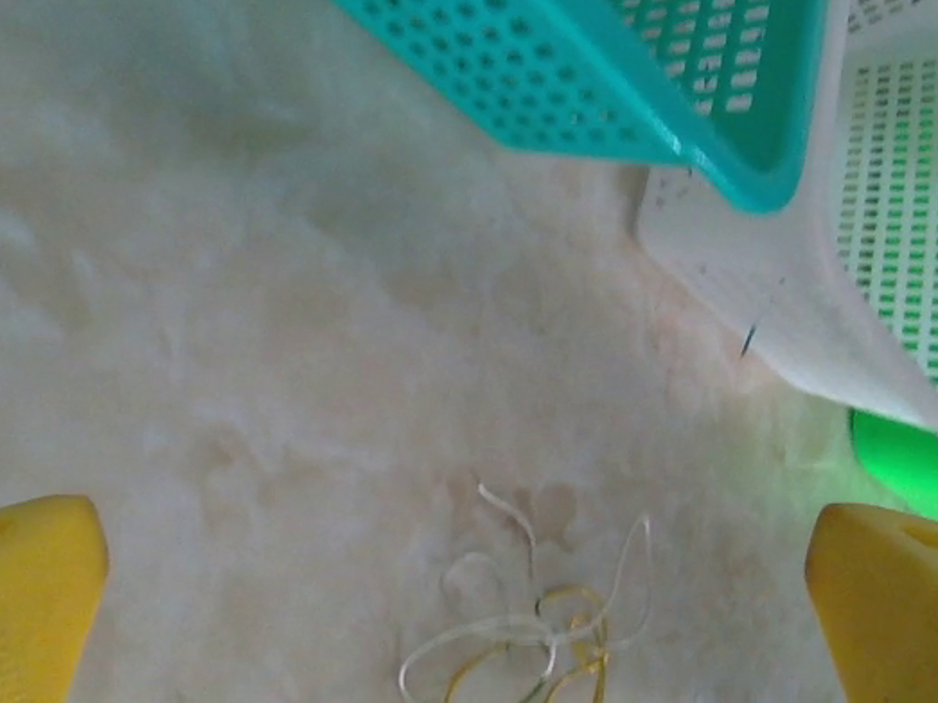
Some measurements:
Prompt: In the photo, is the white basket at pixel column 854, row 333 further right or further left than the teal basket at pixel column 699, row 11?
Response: right

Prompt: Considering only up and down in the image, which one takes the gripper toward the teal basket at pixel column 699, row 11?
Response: up

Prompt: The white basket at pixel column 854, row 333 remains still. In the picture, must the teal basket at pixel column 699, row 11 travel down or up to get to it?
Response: down

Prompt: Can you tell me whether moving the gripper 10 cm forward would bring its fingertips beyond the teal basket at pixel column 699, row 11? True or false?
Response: false

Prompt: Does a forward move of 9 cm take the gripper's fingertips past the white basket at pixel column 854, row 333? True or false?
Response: false

